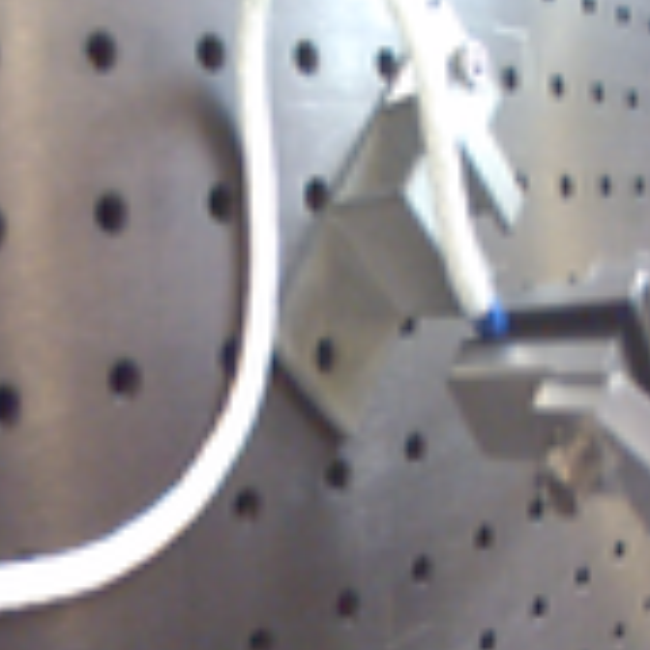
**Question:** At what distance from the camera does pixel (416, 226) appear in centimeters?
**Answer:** 14.5

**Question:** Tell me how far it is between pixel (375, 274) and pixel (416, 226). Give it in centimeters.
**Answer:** 2.3

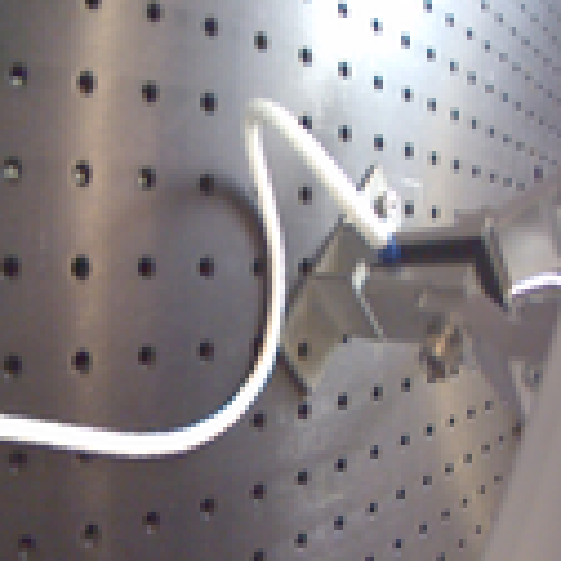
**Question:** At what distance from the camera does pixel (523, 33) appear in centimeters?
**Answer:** 34.4

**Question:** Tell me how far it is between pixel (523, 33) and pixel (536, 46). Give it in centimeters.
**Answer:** 3.0

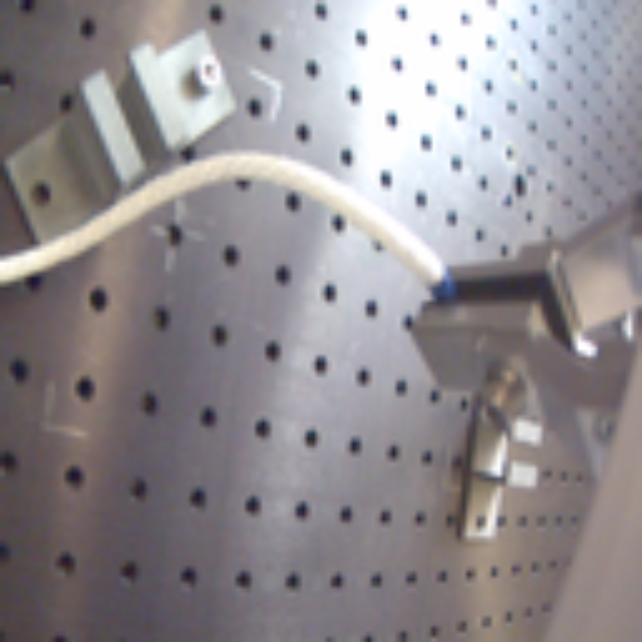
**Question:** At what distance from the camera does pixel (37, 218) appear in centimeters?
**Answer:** 16.2

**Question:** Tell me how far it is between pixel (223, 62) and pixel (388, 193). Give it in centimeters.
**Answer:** 9.5

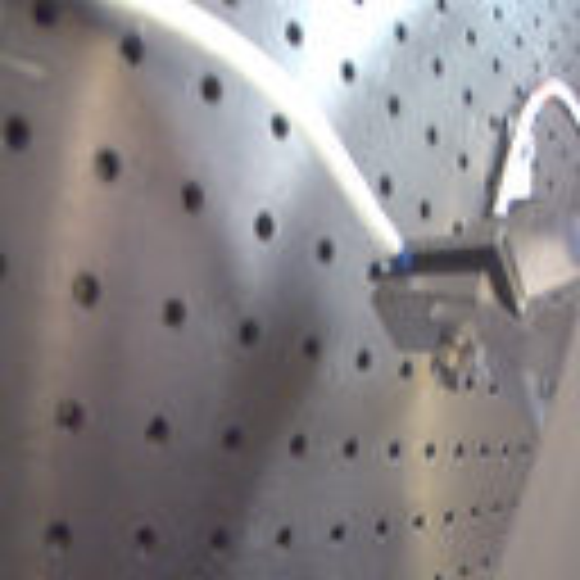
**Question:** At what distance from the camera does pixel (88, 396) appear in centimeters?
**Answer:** 11.3

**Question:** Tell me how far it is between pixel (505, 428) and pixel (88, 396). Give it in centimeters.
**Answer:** 21.5

